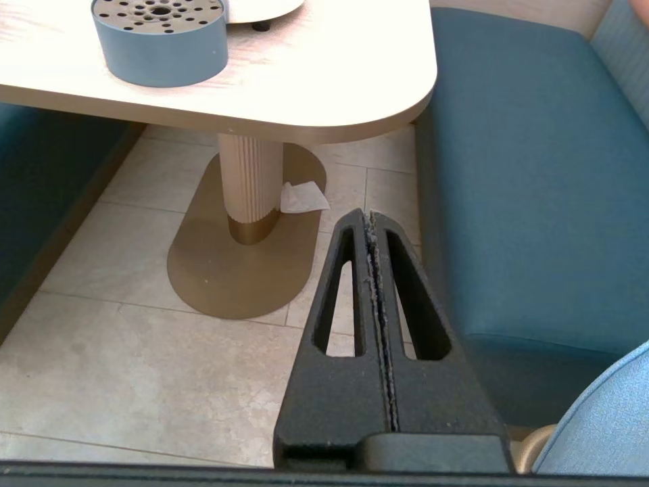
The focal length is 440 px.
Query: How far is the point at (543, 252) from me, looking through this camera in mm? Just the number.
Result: 674
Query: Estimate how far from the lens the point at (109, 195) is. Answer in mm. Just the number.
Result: 1300
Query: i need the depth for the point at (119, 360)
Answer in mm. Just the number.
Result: 971
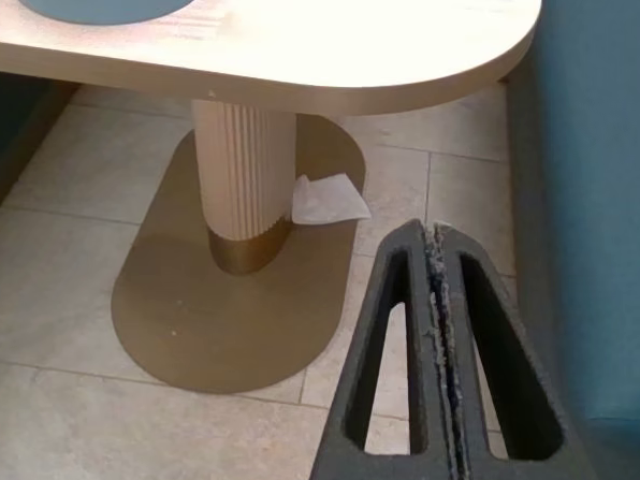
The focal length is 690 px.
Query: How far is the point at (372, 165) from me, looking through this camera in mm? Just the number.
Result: 1451
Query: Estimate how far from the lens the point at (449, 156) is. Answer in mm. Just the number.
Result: 1477
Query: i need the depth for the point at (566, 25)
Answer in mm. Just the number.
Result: 1006
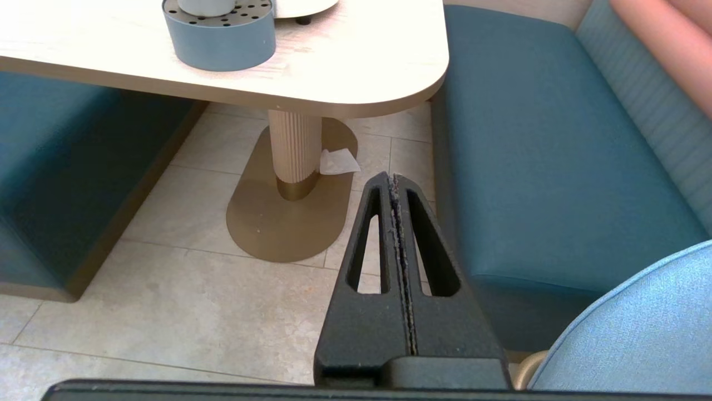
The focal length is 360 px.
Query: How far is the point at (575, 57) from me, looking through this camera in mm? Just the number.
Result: 1094
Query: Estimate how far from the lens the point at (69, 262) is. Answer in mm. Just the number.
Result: 849
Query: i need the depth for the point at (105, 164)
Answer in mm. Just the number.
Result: 924
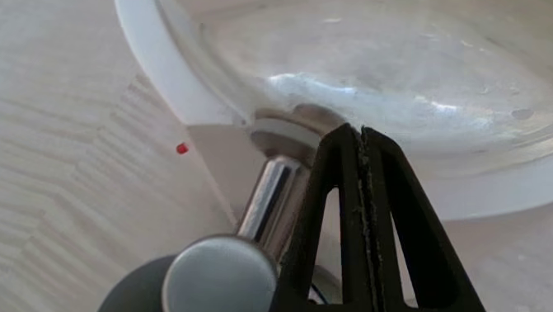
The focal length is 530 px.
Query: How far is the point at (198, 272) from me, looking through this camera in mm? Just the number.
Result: 115
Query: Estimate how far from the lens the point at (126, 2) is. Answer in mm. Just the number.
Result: 174
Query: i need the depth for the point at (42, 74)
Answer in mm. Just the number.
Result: 449
